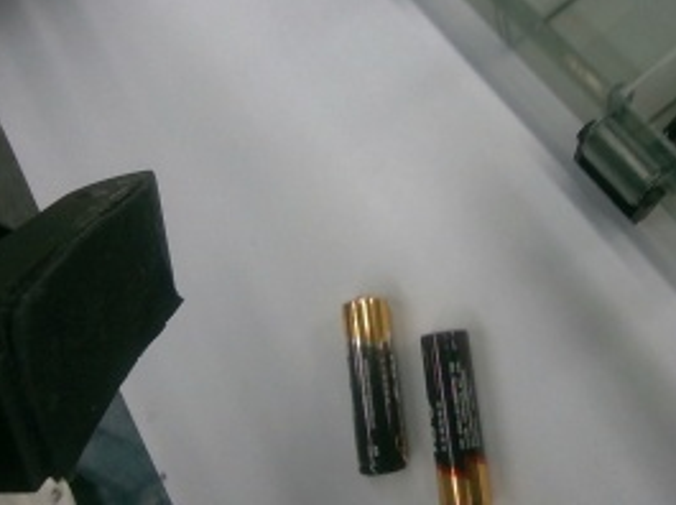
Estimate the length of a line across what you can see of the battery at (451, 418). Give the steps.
Real size ≈ 1.3 cm
Opposite edges: (432, 421), (478, 416)
Apparent size = sqrt((478 - 432)^2 + (421 - 416)^2) = 46 px
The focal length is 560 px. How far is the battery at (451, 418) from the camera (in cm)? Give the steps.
Depth = focal length * real size / apparent size = 560 * 1.3 / 46 = 15.8 cm
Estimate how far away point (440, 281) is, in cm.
17.3
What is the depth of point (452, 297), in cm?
17.1
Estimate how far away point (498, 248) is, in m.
0.171
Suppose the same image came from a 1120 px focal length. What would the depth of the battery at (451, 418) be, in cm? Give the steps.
Depth = focal length * real size / apparent size = 1120 * 1.3 / 46 = 31.7 cm
